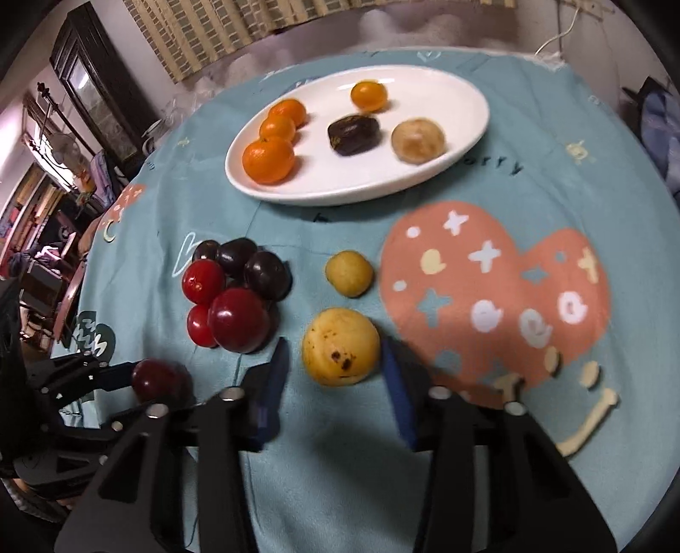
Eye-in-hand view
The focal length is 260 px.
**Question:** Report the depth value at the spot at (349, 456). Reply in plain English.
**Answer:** 10.7 centimeters or so.

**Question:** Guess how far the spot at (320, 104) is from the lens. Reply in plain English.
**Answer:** That's 27.3 centimeters.

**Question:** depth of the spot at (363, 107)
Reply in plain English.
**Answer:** It's about 22.6 centimeters away.

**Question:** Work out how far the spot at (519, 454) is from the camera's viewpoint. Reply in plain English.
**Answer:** Estimated at 4.5 centimeters.

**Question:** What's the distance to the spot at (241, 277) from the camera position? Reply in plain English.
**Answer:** I'd say 16.7 centimeters.

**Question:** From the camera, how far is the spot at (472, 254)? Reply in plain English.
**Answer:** 13.6 centimeters.

